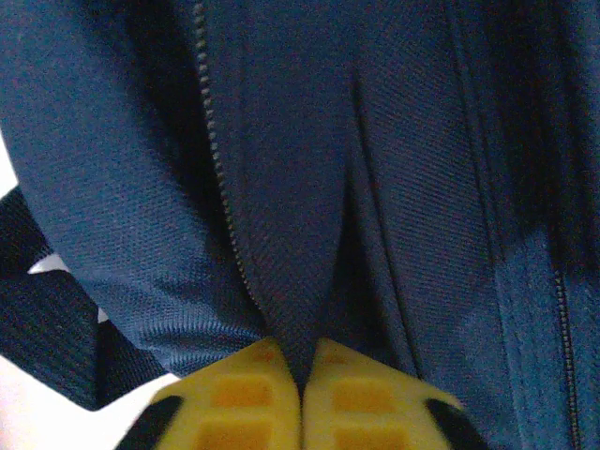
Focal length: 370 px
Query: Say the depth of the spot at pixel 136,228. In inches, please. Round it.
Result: 3 inches
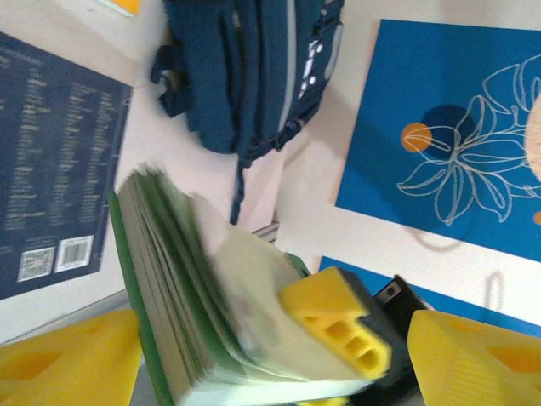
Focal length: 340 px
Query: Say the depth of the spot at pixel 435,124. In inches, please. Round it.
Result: 27 inches
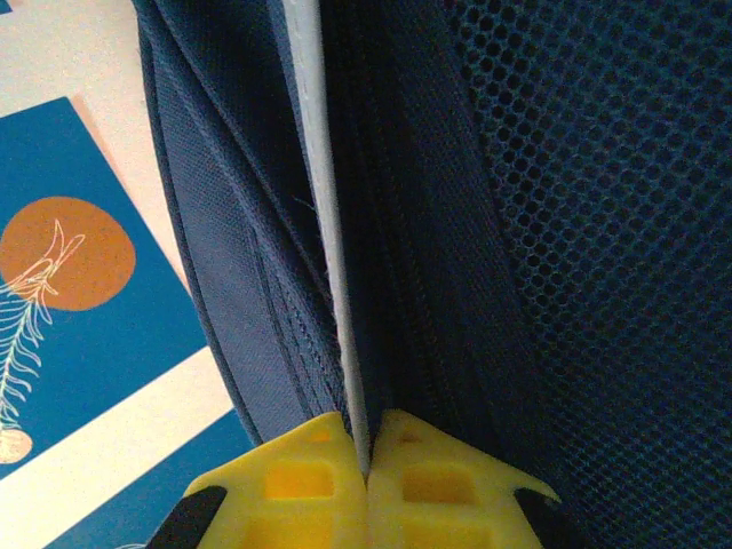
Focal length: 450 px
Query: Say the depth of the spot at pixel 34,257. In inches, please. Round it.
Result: 24 inches
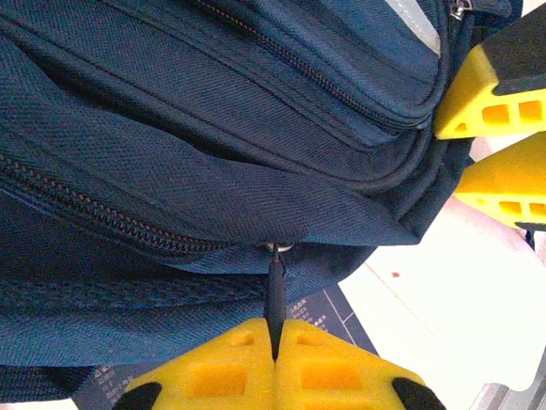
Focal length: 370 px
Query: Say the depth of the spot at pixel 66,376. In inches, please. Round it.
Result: 5 inches
